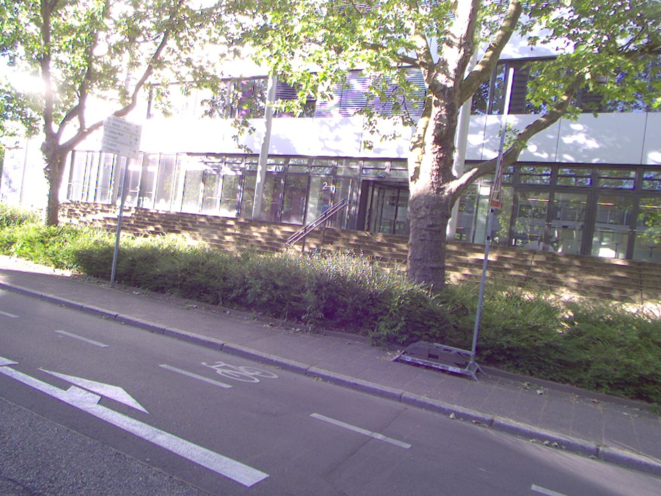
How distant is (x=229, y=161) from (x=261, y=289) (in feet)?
60.3

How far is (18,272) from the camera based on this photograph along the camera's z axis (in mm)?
11285

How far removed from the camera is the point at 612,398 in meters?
7.14

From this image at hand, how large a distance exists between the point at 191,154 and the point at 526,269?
1825cm

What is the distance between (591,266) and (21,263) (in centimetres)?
1516

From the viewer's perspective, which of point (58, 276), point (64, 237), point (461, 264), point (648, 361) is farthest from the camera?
point (461, 264)

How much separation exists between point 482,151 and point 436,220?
1289cm

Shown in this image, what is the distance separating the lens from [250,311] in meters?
9.72

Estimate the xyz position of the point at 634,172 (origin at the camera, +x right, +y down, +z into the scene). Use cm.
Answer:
(1039, -251, 1931)

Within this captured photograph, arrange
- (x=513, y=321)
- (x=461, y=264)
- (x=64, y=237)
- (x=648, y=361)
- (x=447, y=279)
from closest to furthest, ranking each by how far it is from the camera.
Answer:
(x=648, y=361)
(x=513, y=321)
(x=447, y=279)
(x=64, y=237)
(x=461, y=264)

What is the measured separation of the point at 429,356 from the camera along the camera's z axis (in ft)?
24.7

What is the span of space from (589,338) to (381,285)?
3.07 m

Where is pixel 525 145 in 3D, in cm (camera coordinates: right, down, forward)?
(319, -163, 905)

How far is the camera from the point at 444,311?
325 inches

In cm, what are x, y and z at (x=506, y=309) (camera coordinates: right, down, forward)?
(265, 90, 830)

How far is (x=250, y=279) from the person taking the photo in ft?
31.4

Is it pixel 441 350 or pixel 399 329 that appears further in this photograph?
pixel 399 329

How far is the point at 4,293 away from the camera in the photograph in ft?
29.9

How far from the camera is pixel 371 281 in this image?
8.64m

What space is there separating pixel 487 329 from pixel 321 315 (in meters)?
2.57

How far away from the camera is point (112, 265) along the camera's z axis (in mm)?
11287

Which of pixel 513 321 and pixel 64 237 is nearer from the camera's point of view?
pixel 513 321

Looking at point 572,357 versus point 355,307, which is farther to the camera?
point 355,307
